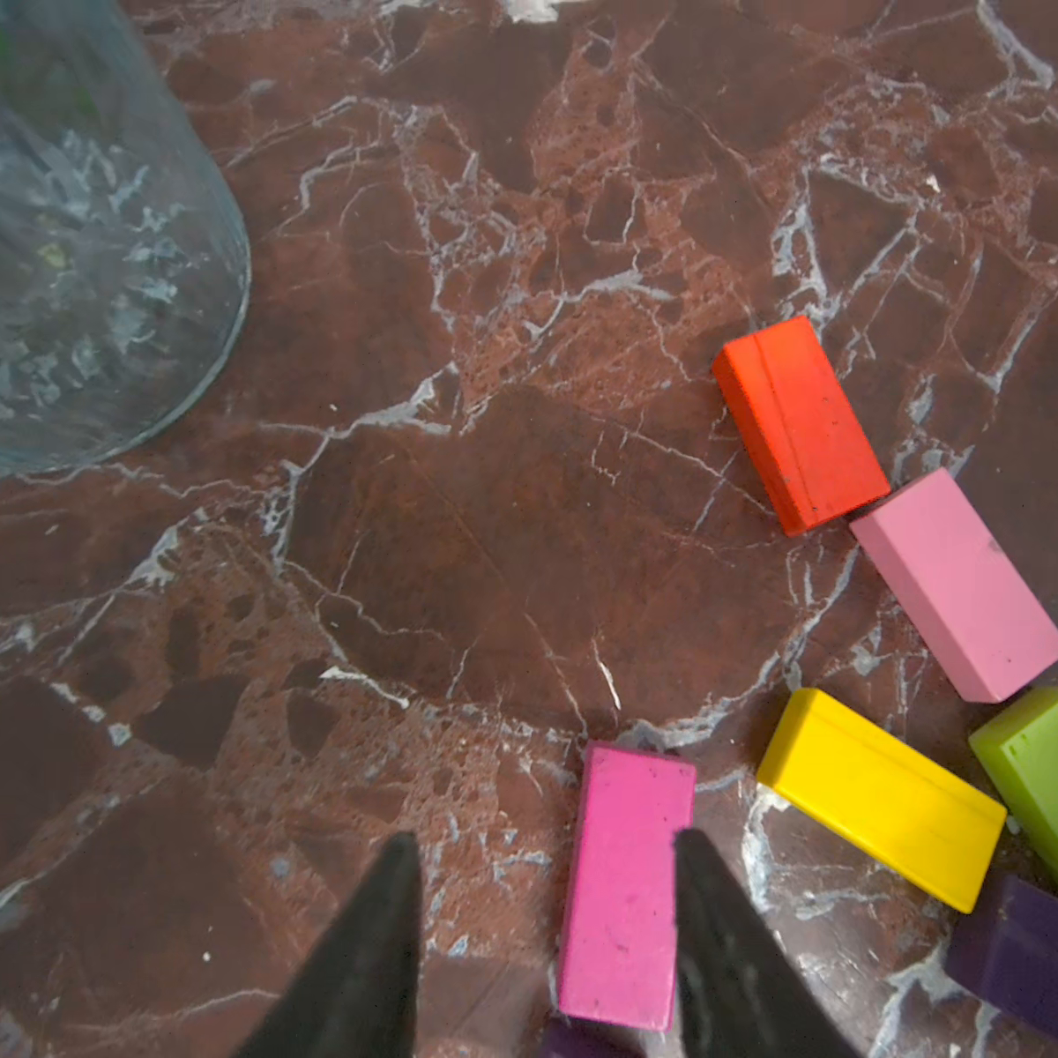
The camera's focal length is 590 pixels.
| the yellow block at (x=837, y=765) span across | 3 centimetres |
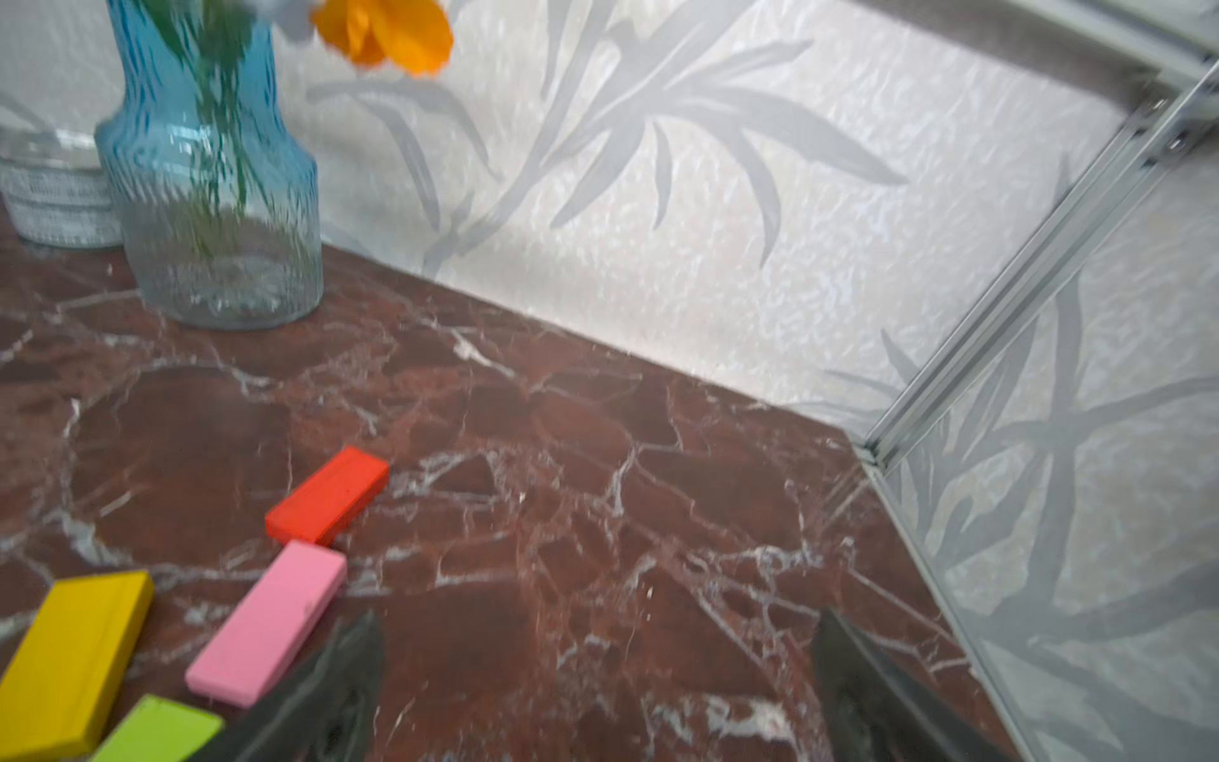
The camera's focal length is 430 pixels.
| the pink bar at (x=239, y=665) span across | 3 centimetres |
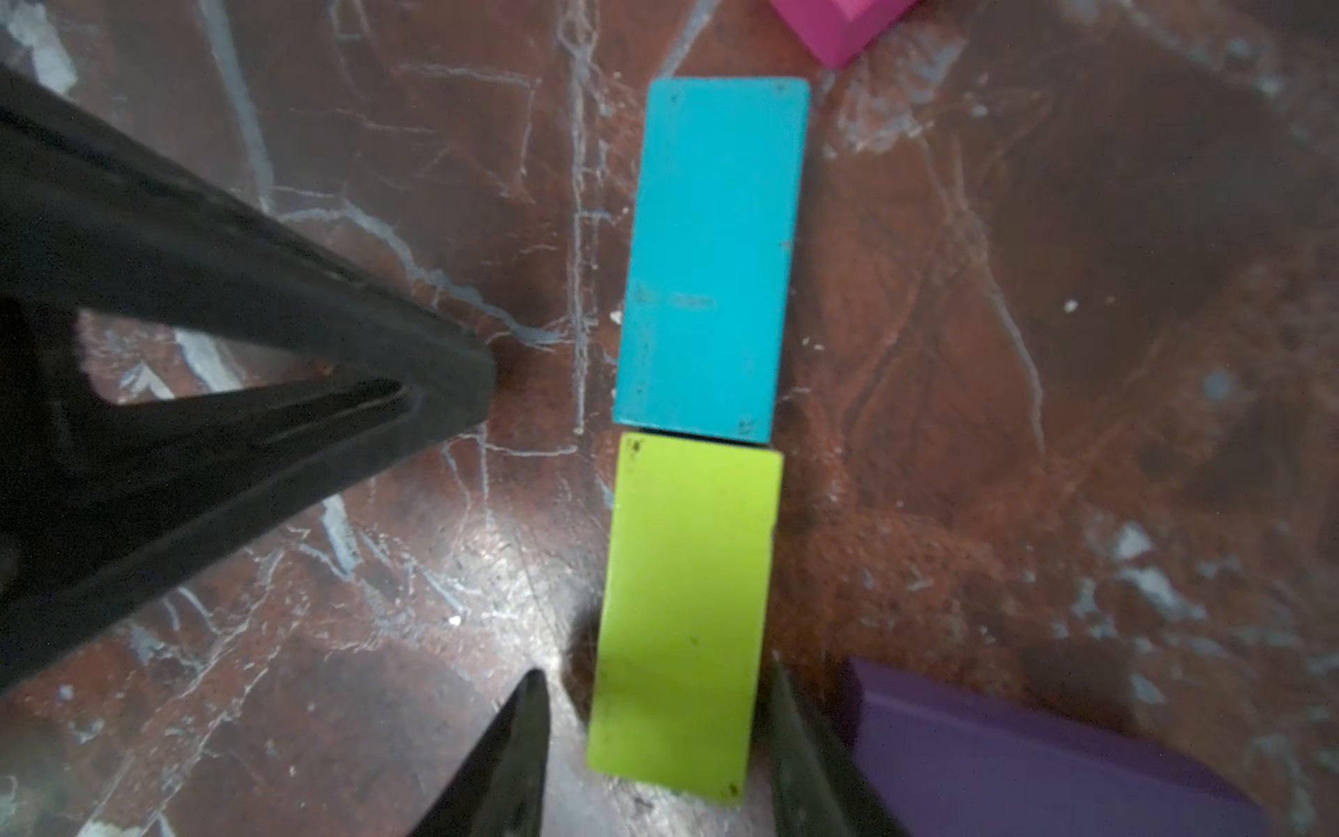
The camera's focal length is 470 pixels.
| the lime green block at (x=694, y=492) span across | 3 centimetres |
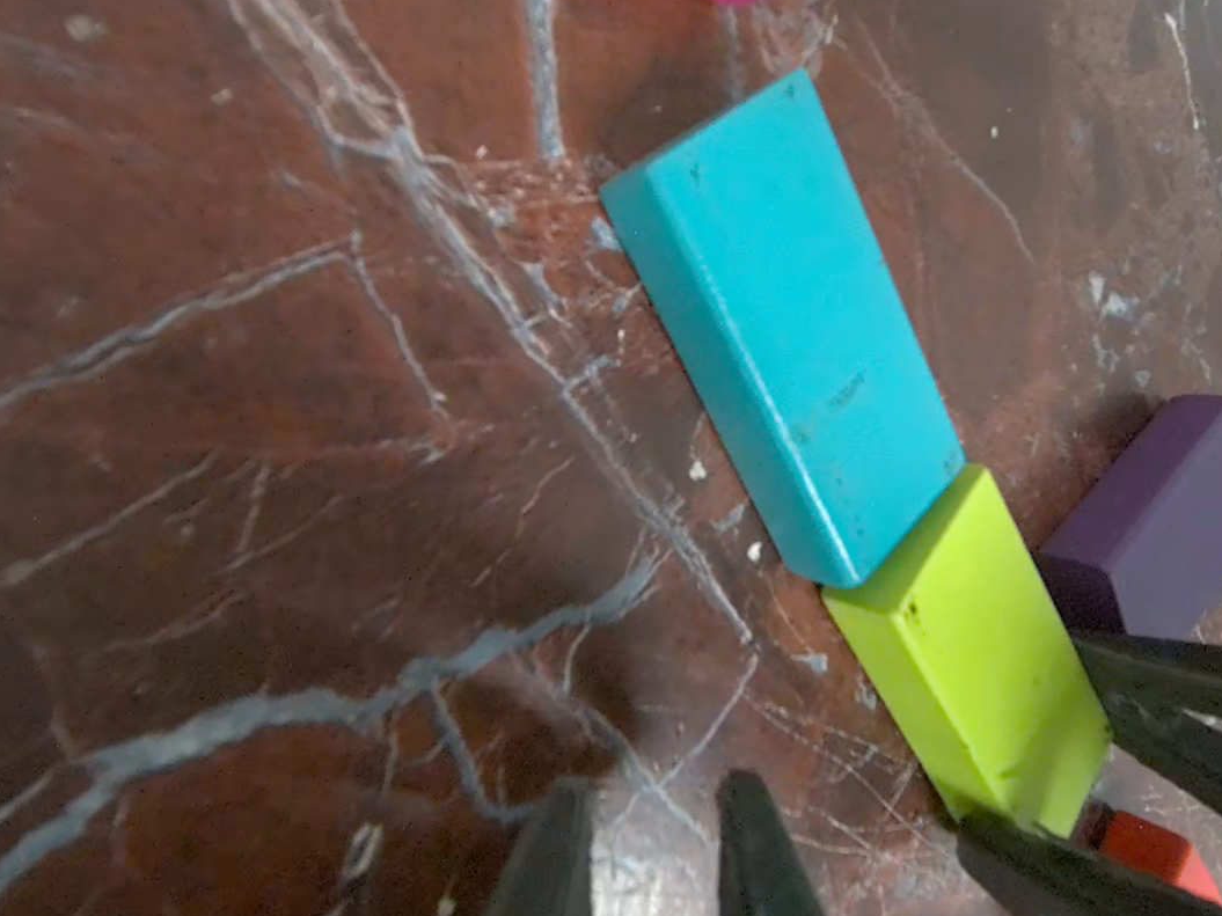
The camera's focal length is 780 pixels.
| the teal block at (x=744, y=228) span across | 3 centimetres |
